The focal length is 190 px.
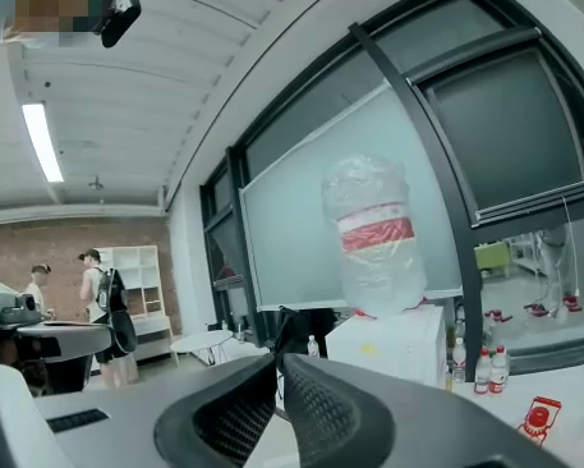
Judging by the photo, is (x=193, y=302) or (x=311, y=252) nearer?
(x=311, y=252)

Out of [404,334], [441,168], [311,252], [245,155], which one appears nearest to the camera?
[404,334]

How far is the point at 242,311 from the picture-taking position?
7.899ft

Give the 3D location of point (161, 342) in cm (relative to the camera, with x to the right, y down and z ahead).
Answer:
(-241.3, 194.4, 276.3)

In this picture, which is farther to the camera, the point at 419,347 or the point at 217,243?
the point at 217,243

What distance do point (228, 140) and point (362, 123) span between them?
1782 mm

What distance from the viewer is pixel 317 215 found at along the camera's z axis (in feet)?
5.008

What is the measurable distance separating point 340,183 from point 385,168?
135 mm

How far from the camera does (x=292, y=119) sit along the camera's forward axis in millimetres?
1856

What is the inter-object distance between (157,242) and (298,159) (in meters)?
3.294

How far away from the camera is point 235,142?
244.7 cm

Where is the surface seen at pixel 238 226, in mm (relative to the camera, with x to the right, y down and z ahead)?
(-613, -87, 2161)

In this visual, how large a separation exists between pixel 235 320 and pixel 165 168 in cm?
278.5

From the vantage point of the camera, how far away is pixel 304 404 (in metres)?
0.073

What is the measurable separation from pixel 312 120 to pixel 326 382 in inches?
76.92

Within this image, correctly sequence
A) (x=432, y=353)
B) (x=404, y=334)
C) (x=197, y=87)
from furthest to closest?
(x=197, y=87) > (x=404, y=334) > (x=432, y=353)

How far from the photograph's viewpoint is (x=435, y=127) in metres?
0.860

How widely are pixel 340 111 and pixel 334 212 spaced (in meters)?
1.306

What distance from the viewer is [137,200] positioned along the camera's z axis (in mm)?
3311

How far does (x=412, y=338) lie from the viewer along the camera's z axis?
0.385m

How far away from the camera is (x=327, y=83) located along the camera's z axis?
1.540m

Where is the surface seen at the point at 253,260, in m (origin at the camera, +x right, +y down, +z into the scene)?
(-0.427, 0.289, 2.098)

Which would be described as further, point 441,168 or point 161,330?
point 161,330
